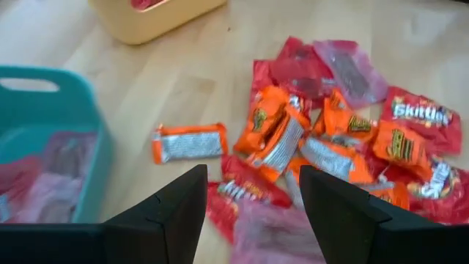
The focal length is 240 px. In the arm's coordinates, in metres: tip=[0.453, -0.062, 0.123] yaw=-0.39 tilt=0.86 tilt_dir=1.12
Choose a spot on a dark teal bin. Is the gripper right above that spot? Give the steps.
Dark teal bin: at (39, 114)
Going straight down, the gripper lands at: (240, 219)
Offset right in the image ≈ -0.198 m
Offset up in the image ≈ 0.094 m
Image right, in the arm's axes = (cos(yaw), sin(yaw)) = (cos(-0.39), sin(-0.39)) = (0.925, -0.380)
Image up, in the arm's axes = (-sin(yaw), cos(yaw)) = (0.380, 0.925)
Move = offset right × image right + offset up × image up = -0.198 × (0.925, -0.380) + 0.094 × (0.380, 0.925) = (-0.147, 0.162) m
New position = tip + move = (0.453, -0.062) + (-0.147, 0.162) = (0.306, 0.100) m
Length of the move = √((-0.147)² + 0.162²) = 0.219 m
Lined up (within 0.02 m)? 0.219 ≥ 0.02, so no
